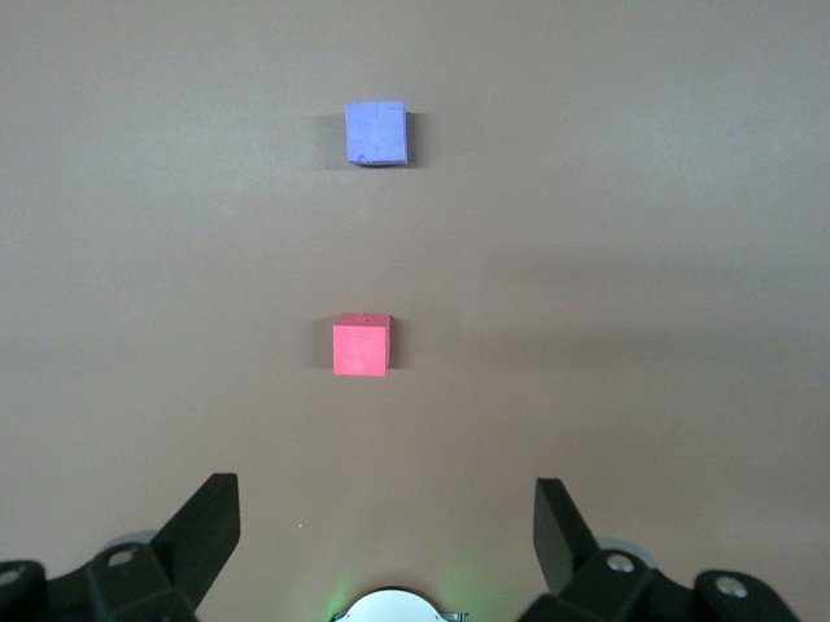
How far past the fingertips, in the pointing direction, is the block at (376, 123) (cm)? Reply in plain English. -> In the pointing direction, the distance still to close between the jaws and the block at (376, 123) is 37.4 cm.
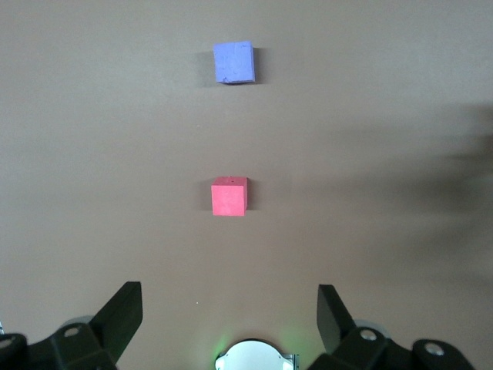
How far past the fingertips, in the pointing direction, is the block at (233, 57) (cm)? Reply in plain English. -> In the pointing direction, the distance still to close between the jaws and the block at (233, 57) is 33.8 cm.
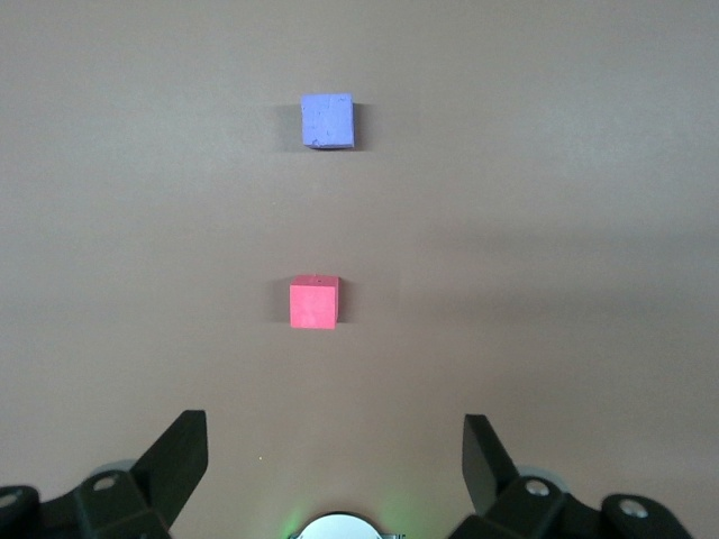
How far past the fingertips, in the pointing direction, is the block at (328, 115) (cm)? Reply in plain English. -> In the pointing direction, the distance still to close between the jaws and the block at (328, 115) is 38.2 cm.
